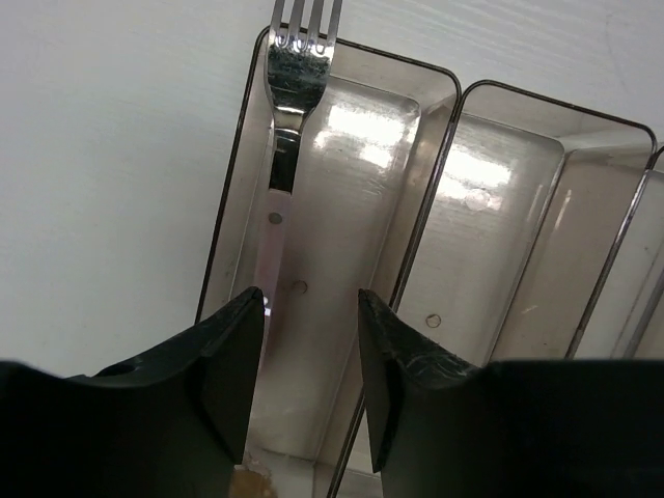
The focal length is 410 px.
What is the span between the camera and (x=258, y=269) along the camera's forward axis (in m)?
0.192

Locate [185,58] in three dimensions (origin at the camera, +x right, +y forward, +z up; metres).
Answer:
(-0.071, 0.206, 0.099)

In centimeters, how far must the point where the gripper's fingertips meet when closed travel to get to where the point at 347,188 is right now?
8.6

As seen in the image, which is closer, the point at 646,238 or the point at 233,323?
the point at 233,323

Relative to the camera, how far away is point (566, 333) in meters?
0.231

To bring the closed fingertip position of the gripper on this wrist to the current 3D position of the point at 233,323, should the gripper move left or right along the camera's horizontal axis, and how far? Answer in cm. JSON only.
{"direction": "left", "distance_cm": 1.8}

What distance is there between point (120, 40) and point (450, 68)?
168 mm

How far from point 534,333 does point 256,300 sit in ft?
0.584

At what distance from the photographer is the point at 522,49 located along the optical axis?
0.662 feet

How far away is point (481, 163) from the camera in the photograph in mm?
213

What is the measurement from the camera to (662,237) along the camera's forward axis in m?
0.220

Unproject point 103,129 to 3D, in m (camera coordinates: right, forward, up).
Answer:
(-0.118, 0.215, 0.066)

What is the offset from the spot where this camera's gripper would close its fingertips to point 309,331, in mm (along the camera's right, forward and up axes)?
(-3, 84, -28)

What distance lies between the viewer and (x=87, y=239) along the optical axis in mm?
227

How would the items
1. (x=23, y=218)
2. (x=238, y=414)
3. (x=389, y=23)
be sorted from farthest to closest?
(x=23, y=218) > (x=389, y=23) > (x=238, y=414)

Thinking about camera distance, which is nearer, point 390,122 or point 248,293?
point 248,293

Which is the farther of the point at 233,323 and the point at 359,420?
the point at 359,420

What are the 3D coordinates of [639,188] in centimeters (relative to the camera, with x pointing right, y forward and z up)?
(13.4, 17.1, 2.7)

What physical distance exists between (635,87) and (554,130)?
0.052m

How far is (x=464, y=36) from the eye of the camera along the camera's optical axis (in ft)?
0.660

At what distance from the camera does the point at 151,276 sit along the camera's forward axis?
23.1 centimetres

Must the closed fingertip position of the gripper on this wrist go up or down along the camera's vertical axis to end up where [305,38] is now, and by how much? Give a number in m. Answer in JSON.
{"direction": "up", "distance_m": 0.092}

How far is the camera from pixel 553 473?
0.029 m

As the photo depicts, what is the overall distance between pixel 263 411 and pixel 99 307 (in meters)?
0.114

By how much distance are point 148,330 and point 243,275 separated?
0.067m

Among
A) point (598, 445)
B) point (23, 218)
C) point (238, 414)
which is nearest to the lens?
point (598, 445)

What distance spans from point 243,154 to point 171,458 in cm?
17.4
